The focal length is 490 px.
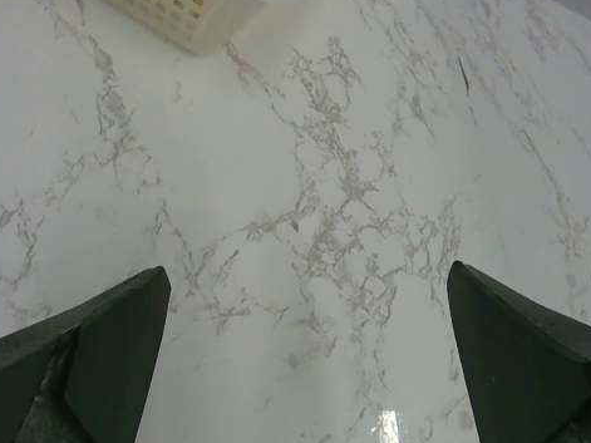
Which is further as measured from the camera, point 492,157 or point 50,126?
point 492,157

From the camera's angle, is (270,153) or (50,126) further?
(270,153)

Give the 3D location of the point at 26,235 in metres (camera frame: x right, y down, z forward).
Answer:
(-0.139, 0.007, 0.257)

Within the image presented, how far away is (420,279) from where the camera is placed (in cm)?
36.3

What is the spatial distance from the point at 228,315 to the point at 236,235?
51 mm

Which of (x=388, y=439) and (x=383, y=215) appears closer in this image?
(x=388, y=439)

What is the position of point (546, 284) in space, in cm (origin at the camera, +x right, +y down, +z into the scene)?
(22.1, 5.5, 42.4)

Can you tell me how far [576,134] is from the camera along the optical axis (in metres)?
0.55

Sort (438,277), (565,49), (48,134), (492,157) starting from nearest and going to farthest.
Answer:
(48,134), (438,277), (492,157), (565,49)

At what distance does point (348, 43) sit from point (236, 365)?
296 millimetres

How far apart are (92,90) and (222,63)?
9.7 cm

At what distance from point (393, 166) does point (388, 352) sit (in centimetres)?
15.1

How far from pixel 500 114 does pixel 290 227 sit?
0.29 metres

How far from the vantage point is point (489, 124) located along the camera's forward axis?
0.48m

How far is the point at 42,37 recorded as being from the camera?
304 millimetres

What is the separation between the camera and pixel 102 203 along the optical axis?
0.28 m

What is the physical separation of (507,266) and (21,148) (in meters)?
0.37

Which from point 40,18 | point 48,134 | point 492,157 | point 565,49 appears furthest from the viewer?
point 565,49

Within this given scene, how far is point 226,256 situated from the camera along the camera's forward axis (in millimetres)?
301

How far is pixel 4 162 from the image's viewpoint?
10.45 inches

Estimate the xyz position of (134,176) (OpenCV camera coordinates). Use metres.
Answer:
(-0.096, -0.027, 0.295)

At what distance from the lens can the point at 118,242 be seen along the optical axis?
10.85 inches

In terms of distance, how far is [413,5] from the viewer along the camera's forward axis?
50.5cm
